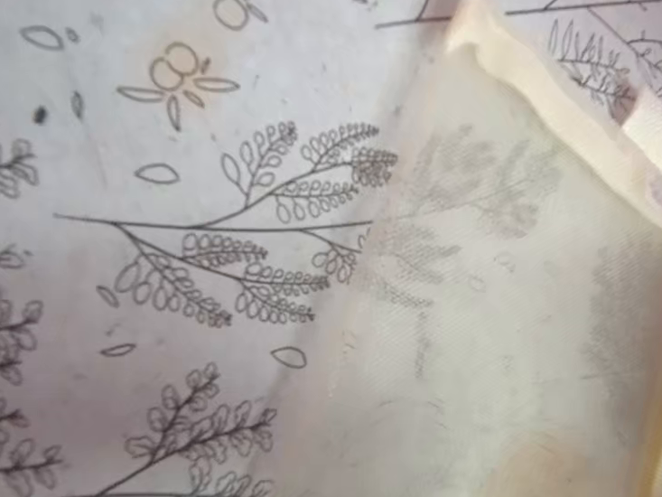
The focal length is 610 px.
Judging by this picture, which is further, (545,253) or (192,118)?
(545,253)

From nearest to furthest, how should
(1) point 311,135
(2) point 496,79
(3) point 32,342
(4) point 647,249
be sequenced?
(3) point 32,342, (1) point 311,135, (2) point 496,79, (4) point 647,249

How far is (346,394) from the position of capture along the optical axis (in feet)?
0.367

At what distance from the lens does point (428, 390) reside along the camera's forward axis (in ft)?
0.394

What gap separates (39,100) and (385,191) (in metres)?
0.059

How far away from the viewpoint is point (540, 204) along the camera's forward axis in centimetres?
13.9

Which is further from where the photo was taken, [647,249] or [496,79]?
[647,249]

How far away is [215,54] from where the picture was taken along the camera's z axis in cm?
10.7

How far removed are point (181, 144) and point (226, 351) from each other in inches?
1.28

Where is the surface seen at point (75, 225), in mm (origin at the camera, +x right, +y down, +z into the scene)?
(-37, -3, 95)

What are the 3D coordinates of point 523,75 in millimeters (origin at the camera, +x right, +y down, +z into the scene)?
(45, -37, 140)

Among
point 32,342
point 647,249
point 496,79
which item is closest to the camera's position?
point 32,342

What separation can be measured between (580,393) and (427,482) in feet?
0.157

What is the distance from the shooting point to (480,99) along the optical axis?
13.3 cm

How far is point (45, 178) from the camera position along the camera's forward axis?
0.308 ft

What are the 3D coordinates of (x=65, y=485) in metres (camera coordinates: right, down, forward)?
(-0.038, 0.032, 0.090)

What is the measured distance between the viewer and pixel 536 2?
0.145 metres

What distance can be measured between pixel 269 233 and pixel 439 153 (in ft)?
0.135

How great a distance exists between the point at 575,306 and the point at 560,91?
0.162 feet

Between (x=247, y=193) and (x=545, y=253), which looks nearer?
(x=247, y=193)

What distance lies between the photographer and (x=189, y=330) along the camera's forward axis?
0.330 ft

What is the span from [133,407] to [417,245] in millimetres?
60

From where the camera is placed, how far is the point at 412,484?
0.116 meters
